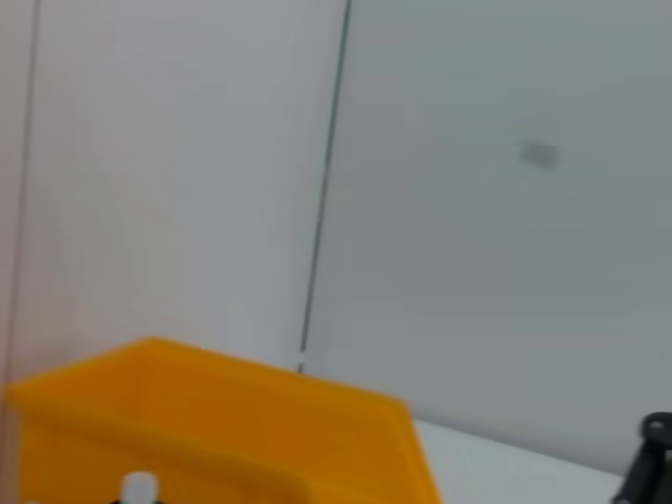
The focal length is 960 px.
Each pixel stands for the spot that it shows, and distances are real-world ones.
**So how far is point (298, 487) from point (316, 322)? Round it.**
20 in

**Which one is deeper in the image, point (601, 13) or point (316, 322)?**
Point (316, 322)

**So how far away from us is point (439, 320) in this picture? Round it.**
36 in

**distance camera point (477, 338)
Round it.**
35 in

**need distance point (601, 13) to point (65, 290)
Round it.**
20 in

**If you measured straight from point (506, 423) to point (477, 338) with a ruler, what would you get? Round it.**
3 in

